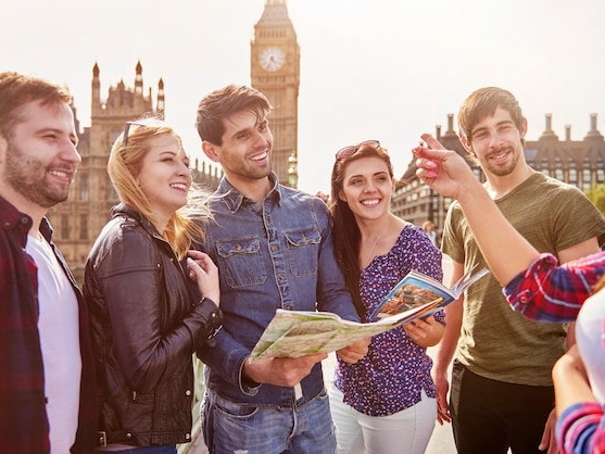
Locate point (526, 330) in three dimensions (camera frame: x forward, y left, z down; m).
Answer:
(2.39, -1.05, 0.49)

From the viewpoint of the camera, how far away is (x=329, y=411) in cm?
226

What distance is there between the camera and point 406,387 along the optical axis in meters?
2.23

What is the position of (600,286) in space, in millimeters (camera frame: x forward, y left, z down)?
(1016, -596, 119)

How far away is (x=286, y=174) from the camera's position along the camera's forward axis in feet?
211

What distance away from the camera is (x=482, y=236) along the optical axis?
1.46 m

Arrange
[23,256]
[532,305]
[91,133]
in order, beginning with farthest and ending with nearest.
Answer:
[91,133]
[23,256]
[532,305]

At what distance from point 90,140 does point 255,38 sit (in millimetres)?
36321

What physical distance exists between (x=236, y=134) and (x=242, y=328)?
83 centimetres

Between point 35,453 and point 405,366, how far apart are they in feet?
4.78

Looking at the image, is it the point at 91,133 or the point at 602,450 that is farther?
the point at 91,133

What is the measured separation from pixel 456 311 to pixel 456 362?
11.3 inches

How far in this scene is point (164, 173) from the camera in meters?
2.03

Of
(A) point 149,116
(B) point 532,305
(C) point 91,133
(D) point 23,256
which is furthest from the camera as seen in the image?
(C) point 91,133

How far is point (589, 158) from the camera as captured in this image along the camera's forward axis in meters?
72.7

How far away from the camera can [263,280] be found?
2.13m

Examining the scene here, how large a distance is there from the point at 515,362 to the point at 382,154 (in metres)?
1.16

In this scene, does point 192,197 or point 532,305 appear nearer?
point 532,305

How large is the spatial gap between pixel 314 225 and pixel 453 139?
67641mm

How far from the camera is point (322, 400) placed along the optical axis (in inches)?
87.9

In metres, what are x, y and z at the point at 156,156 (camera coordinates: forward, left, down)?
(2.04, 0.58, -0.28)

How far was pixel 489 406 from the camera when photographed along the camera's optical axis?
8.09ft

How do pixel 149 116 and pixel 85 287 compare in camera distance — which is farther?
pixel 149 116
